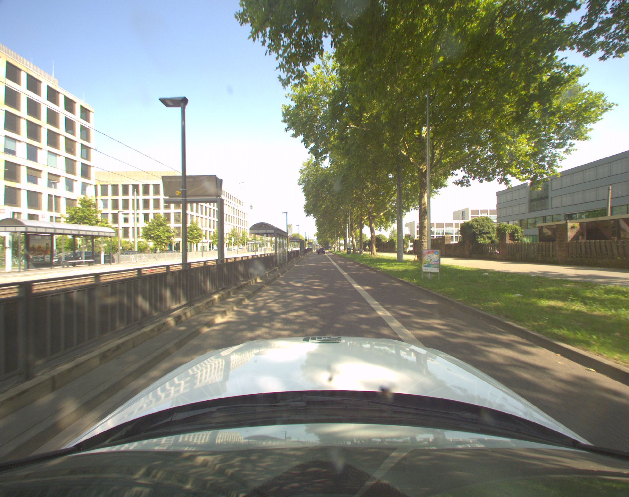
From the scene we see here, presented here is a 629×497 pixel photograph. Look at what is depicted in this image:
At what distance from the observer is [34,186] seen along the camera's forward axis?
38581 millimetres

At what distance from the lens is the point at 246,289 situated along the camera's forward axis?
8328 mm

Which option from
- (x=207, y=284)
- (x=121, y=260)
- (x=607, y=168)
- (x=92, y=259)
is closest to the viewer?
(x=207, y=284)

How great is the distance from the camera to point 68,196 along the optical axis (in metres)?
43.6

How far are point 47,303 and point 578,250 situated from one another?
75.6ft

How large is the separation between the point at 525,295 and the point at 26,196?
6135cm

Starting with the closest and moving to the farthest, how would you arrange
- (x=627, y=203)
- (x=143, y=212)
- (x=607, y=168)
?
(x=627, y=203) < (x=607, y=168) < (x=143, y=212)

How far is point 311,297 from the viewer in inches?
287

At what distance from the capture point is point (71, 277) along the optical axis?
12842 mm

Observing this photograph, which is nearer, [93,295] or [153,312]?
[153,312]

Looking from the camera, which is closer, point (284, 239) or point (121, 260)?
point (284, 239)

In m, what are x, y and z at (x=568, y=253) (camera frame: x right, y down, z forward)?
(15.31, 0.39, 14.42)

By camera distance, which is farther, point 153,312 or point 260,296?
point 260,296

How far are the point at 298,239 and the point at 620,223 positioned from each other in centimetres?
3063

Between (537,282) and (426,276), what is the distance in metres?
3.75

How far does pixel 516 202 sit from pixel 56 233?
80.3 meters

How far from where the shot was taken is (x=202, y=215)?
2822 inches

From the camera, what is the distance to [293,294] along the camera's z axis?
795cm

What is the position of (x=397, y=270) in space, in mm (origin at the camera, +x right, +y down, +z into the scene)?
(4351, 1292, 12952)

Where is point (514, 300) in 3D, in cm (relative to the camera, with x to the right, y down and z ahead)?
(489, 131, 589)

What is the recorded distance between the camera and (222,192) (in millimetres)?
7479

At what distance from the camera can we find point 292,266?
19245mm

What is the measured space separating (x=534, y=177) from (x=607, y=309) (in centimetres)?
1395
